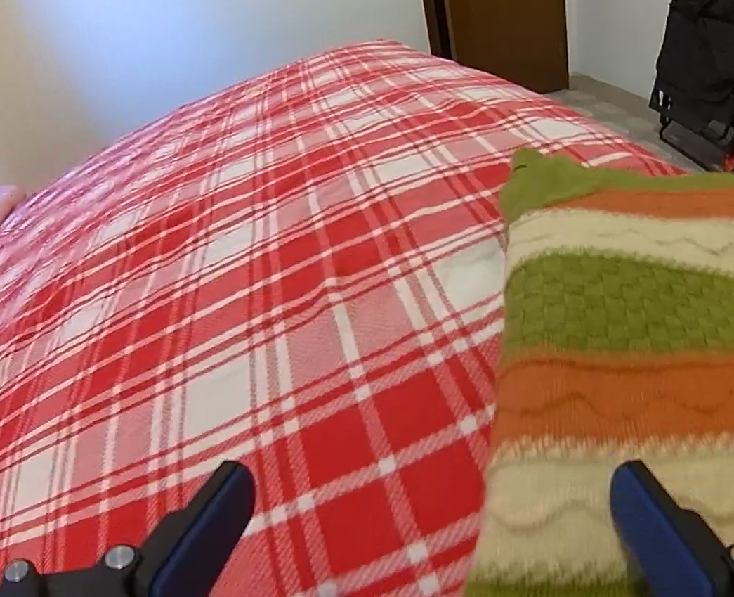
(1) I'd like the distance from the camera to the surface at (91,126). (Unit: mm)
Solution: 1729 mm.
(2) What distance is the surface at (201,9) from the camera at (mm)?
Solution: 1589 mm.
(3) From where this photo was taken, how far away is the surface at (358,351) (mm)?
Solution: 205 mm.
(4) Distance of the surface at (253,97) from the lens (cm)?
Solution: 75.5 cm.
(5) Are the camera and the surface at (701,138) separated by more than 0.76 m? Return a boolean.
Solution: True
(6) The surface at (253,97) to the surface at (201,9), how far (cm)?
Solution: 139.5 cm.
